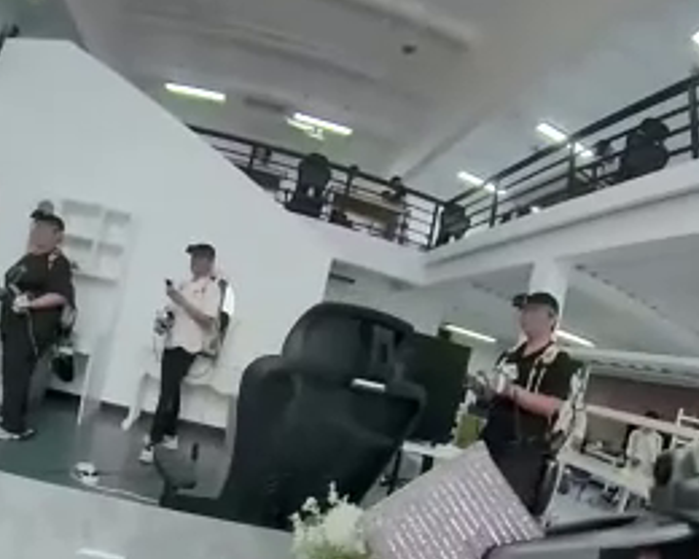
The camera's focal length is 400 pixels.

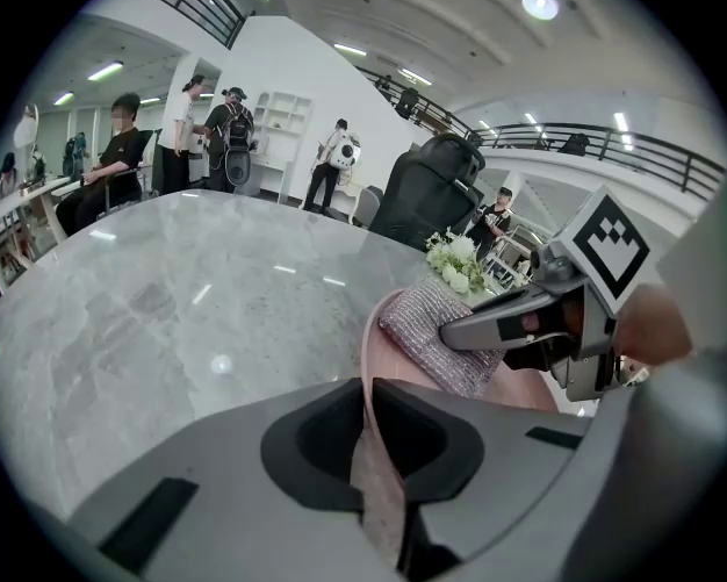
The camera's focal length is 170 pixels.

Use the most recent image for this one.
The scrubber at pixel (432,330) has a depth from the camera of 16 centimetres.
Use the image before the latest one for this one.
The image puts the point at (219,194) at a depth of 395 centimetres.
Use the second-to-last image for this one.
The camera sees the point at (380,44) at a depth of 556 centimetres.
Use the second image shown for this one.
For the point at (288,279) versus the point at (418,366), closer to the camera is the point at (418,366).
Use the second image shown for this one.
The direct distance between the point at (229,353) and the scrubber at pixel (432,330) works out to 17 centimetres.
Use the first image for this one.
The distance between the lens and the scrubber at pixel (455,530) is 19 centimetres.
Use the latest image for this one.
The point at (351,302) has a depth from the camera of 20 centimetres.
